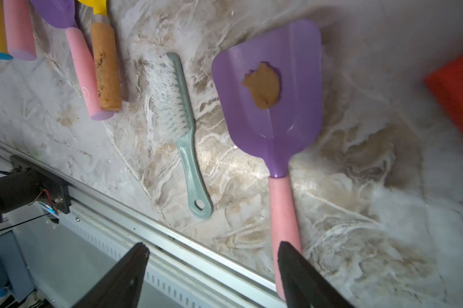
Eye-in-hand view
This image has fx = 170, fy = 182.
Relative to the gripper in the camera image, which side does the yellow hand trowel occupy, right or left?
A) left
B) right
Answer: A) left
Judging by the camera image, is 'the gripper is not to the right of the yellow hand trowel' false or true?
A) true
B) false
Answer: B) false
